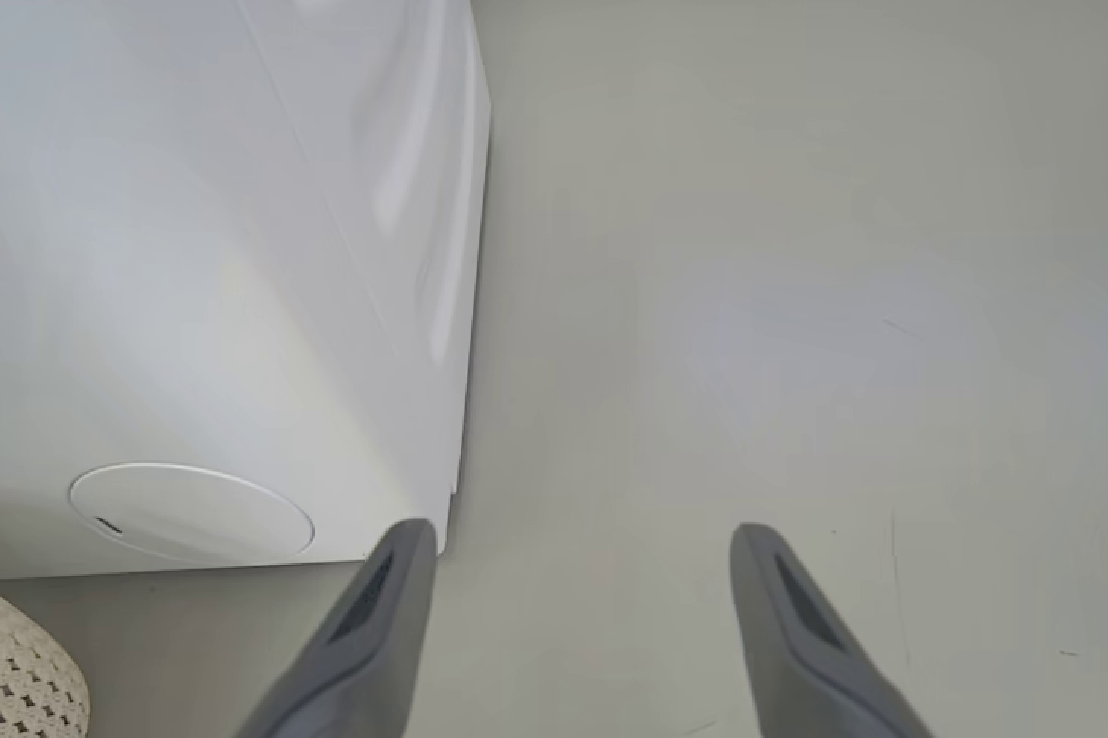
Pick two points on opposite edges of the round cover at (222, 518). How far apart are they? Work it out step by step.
Real span ~ 11.0 cm
Endpoints: (68, 493), (313, 534)
Span in pixels = sqrt((313 - 68)**2 + (534 - 493)**2) = 248 px
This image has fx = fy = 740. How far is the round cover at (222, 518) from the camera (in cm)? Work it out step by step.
Distance from the camera = focal length * real span / span in pixels = 740 * 11.0 / 248 = 32.8 cm
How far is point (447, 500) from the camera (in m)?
0.393
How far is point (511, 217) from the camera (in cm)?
55.8
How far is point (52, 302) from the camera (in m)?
0.226
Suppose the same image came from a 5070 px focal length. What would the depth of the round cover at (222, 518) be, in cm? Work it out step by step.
Distance from the camera = focal length * real span / span in pixels = 5070 * 11.0 / 248 = 224.9 cm
